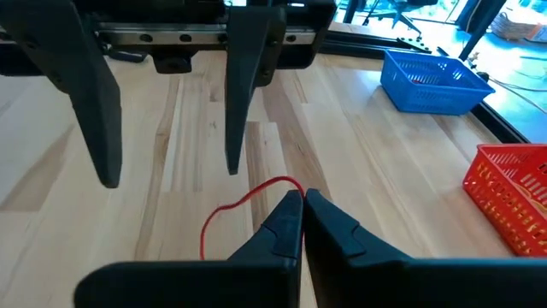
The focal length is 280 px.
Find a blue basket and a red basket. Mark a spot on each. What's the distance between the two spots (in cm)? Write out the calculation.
Blue basket: pixel (416, 85), depth ~ 40.5 cm
Red basket: pixel (506, 178), depth ~ 28.7 cm
Difference across the image ~ 13.1 cm
Depth difference = 40.5 - 28.7 = 11.8 cm
Total distance = sqrt(difference across the image**2 + depth difference**2) = sqrt(13.1**2 + 11.8**2) = 17.6 cm
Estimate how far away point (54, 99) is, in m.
0.332
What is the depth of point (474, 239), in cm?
29.5
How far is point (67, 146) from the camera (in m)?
0.287
